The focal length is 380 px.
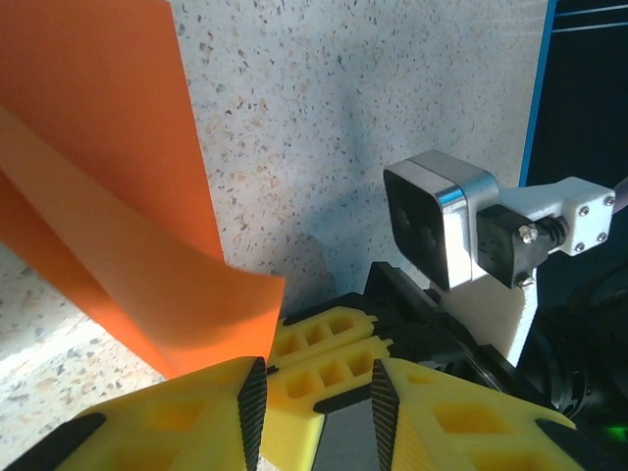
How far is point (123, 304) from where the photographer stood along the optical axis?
0.365 ft

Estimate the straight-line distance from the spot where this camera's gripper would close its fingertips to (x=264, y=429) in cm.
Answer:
5.6

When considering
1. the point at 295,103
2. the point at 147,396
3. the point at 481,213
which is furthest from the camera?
the point at 295,103

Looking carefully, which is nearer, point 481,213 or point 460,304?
point 481,213

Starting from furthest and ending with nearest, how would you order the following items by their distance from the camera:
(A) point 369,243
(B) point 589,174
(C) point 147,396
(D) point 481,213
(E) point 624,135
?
(B) point 589,174, (E) point 624,135, (A) point 369,243, (D) point 481,213, (C) point 147,396

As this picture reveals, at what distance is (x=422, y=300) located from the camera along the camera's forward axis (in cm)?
16.8

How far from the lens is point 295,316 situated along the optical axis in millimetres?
167

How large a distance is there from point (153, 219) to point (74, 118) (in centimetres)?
3.5

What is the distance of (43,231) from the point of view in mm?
94

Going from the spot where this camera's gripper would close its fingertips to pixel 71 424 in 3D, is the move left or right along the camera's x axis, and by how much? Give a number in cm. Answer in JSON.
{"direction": "left", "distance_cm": 4.0}

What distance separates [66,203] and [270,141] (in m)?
0.077

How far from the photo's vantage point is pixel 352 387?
13.0cm

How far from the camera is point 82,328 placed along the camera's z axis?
0.357 ft

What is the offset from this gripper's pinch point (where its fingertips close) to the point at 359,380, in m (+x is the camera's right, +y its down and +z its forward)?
(0.015, 0.016, 0.039)

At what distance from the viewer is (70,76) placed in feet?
0.302

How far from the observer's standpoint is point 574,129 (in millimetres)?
510

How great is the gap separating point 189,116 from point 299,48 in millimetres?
59

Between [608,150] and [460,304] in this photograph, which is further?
[608,150]

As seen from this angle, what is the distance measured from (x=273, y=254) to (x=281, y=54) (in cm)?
7.9

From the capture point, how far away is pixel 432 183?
0.129m

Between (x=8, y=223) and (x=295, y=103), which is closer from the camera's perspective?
(x=8, y=223)

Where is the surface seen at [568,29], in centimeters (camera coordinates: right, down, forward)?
(32.9, -26.5, 48.8)

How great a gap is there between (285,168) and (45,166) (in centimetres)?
8.7

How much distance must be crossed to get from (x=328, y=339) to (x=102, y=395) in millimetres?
80

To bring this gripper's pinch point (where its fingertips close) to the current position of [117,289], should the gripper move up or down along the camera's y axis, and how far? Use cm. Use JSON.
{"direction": "up", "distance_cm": 1.8}

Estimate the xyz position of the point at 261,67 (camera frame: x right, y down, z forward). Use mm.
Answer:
(-19, -61, 139)

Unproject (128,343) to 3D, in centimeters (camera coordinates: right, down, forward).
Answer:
(-5.8, 3.4, 11.8)
